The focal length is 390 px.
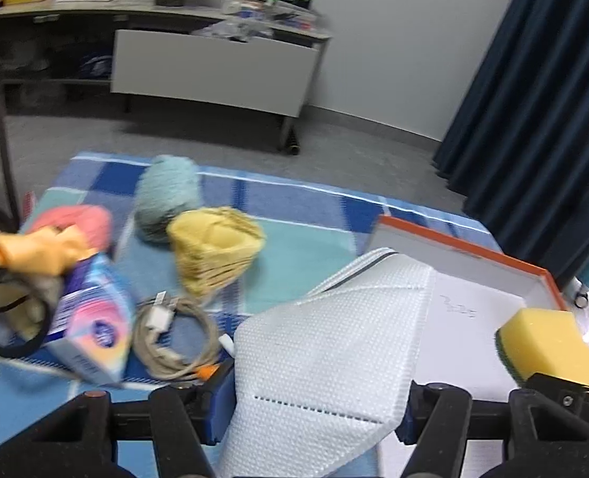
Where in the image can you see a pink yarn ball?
(77, 221)

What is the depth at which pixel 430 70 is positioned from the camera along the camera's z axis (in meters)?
1.597

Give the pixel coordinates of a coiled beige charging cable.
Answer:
(174, 334)

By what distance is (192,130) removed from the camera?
1397 mm

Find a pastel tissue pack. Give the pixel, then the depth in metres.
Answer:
(92,318), 0.219 metres

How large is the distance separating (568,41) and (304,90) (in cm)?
93.6

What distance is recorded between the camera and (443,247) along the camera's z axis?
0.396 meters

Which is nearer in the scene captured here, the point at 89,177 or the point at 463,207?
the point at 89,177

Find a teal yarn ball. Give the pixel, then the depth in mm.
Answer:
[167, 197], 318 mm

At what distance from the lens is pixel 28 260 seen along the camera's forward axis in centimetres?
20.2

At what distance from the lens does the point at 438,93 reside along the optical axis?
167.3cm

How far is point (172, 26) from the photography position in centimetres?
109.1

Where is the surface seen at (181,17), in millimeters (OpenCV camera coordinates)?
(-360, -712, 1077)

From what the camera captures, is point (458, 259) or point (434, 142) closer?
point (458, 259)

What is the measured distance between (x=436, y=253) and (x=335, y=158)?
1152mm

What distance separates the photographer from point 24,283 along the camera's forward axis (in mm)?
207

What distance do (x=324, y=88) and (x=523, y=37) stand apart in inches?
34.96

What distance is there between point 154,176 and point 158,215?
1.33 inches

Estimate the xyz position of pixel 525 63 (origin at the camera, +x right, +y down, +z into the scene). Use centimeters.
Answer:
(85.5, -69.2, 120.2)

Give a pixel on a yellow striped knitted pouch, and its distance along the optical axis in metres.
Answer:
(214,245), 0.290 metres

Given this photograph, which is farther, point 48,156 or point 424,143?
point 424,143

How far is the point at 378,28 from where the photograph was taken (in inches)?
58.22

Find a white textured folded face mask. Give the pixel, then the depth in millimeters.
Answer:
[338,334], 131 millimeters
